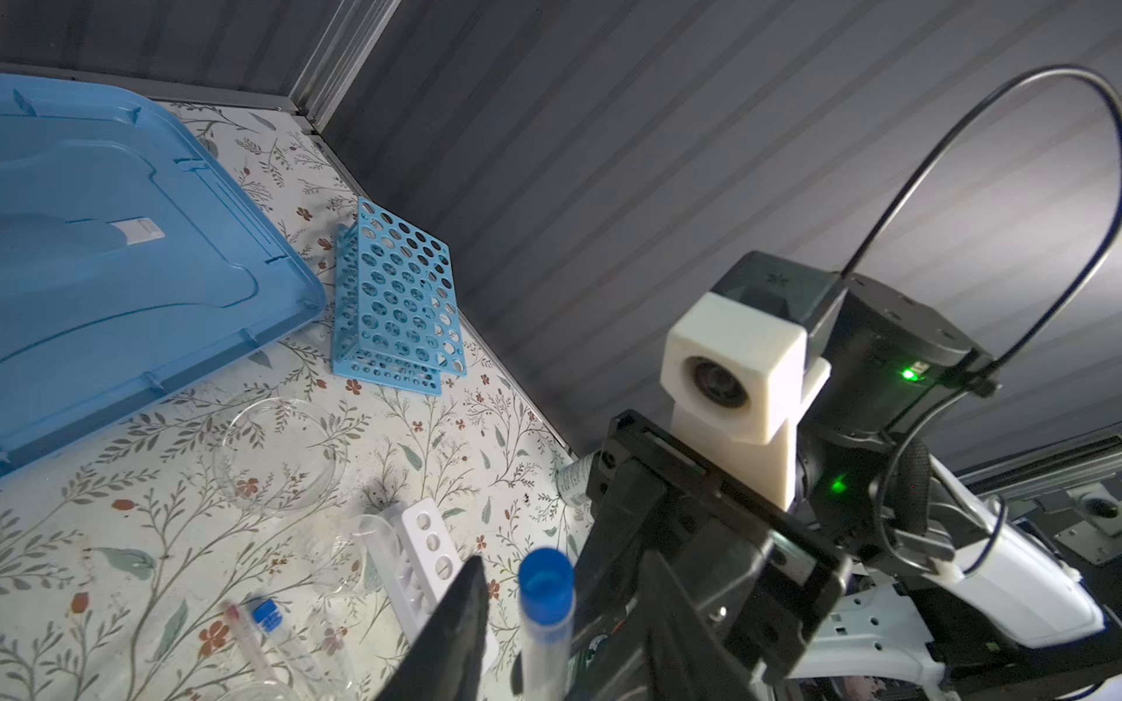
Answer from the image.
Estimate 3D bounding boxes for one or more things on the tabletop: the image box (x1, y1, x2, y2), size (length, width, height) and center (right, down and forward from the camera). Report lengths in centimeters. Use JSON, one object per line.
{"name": "blue plastic tray", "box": [333, 198, 466, 395], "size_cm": [19.2, 12.4, 5.8], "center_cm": [-19.8, -5.4, 46.9]}

